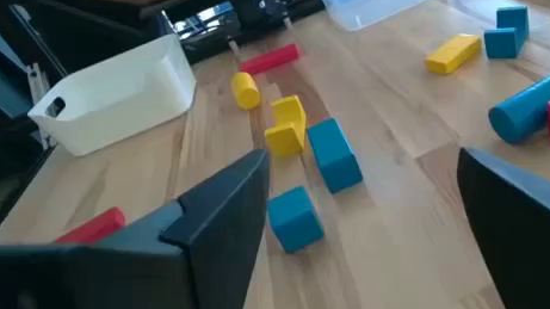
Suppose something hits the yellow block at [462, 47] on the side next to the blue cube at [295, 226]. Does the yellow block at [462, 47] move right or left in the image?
Right.
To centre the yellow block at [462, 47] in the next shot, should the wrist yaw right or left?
Right.
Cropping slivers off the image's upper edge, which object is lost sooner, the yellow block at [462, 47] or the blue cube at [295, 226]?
The yellow block.
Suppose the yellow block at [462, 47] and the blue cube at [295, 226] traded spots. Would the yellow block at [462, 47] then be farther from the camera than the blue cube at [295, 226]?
No.
